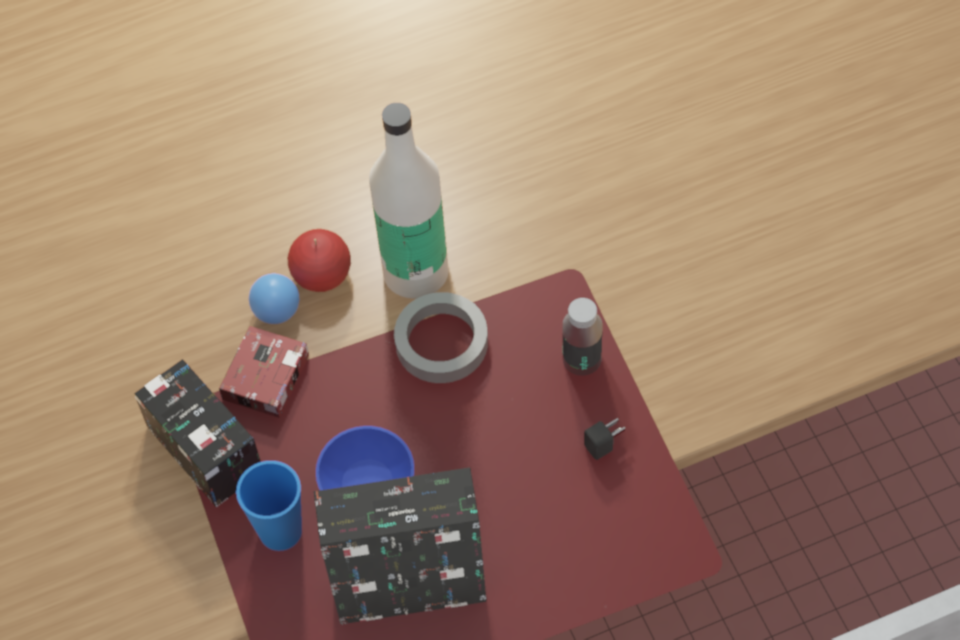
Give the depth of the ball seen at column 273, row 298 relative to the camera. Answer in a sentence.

The depth is 7.3 feet.

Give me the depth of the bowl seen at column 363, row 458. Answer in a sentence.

It's about 7.2 feet away.

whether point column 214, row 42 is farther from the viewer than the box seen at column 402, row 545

Yes

